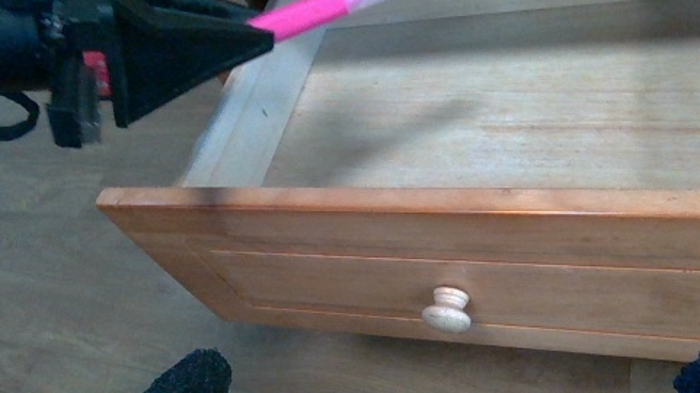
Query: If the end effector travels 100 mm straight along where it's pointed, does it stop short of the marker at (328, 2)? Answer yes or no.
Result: yes
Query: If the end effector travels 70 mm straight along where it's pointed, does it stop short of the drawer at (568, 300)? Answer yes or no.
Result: yes
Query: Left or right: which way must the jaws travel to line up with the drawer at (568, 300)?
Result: right
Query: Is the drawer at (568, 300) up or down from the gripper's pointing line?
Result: down
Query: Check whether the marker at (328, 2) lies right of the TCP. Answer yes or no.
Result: no
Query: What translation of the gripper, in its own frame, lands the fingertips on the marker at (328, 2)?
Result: left: 42 mm, up: 26 mm, forward: 233 mm
